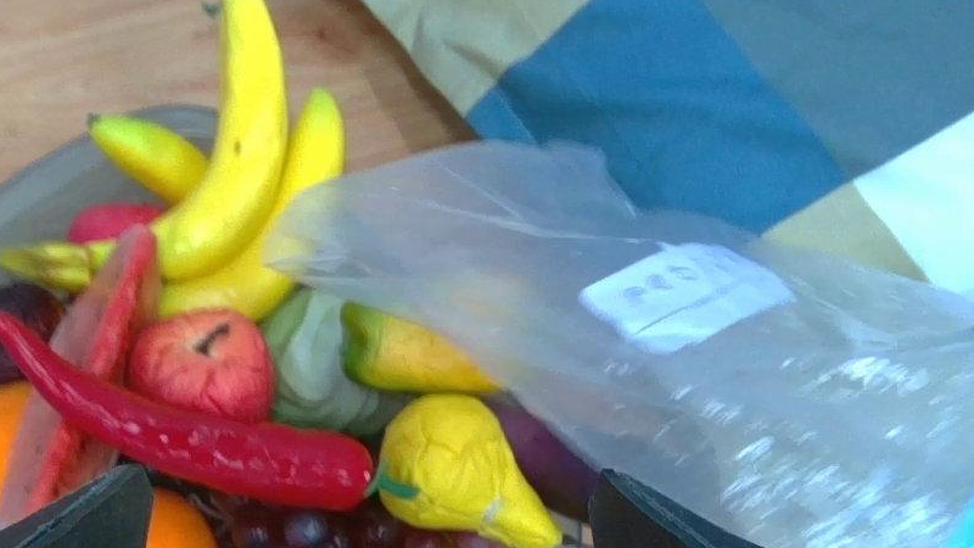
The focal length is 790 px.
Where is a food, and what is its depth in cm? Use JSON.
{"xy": [206, 365], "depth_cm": 34.1}
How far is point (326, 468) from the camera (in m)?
0.32
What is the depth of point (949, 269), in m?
0.40
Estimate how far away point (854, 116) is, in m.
0.40
